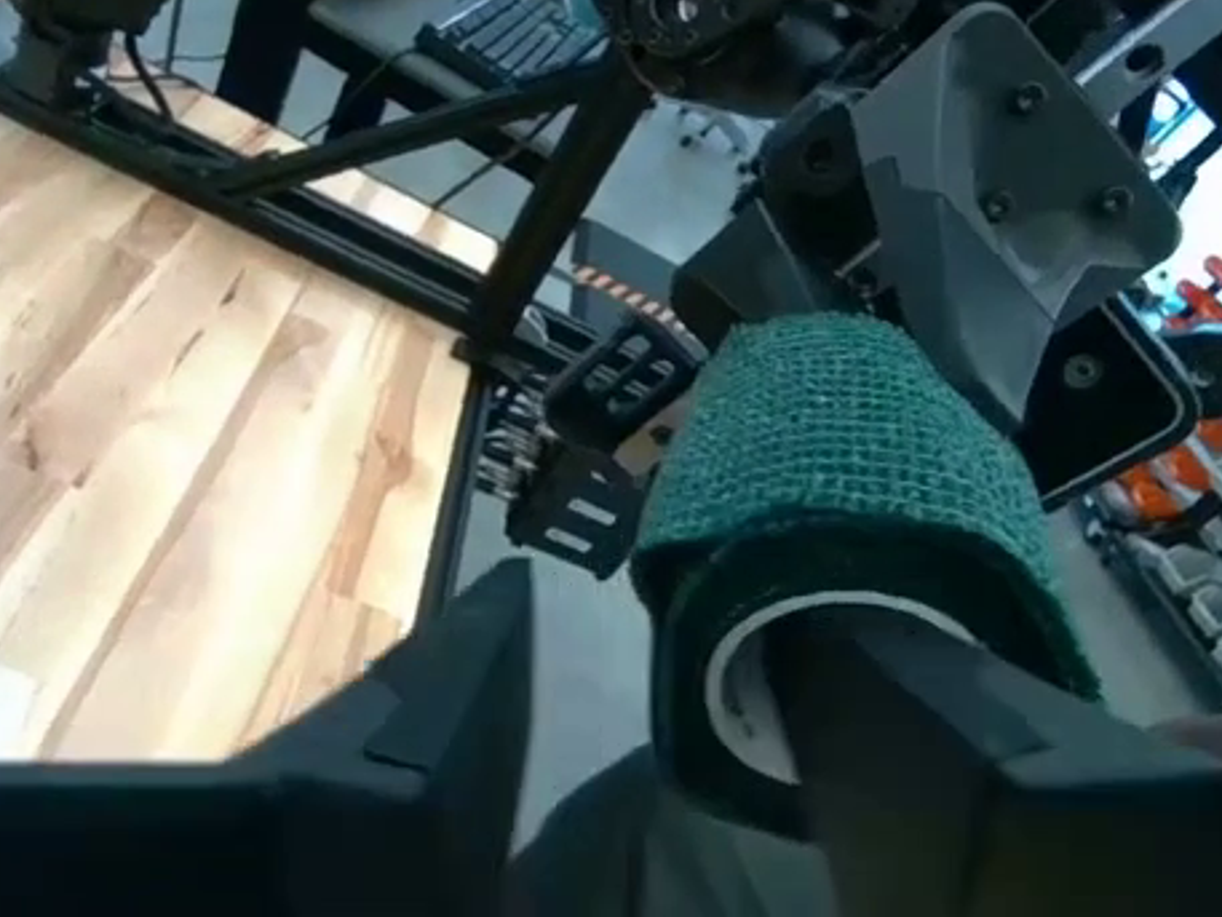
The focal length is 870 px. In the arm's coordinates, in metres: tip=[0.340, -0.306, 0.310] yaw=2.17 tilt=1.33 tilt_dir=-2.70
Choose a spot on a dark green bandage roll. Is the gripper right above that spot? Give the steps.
Dark green bandage roll: pixel (851, 493)
Spot straight below the gripper: below the picture
Gap right in the picture ≈ 0.004 m
Gap up in the picture ≈ -0.008 m (measured in the arm's xy plane; from this camera angle, the point appears above the landing spot)
Picture right, in the arm's axes = (cos(yaw), sin(yaw)) = (cos(2.17), sin(2.17)) = (-0.564, 0.826)
Picture up, in the arm's axes = (-sin(yaw), cos(yaw)) = (-0.826, -0.564)
Move = gap right × picture right + gap up × picture up = 0.004 × (-0.564, 0.826) + (-0.008) × (-0.826, -0.564) = (0.004, 0.008) m
Target = tip + move = (0.340, -0.306) + (0.004, 0.008) = (0.344, -0.298) m
Length of the move = √(0.004² + 0.008²) = 0.009 m
Lined up (within 0.02 m)? 0.009 < 0.02, so yes
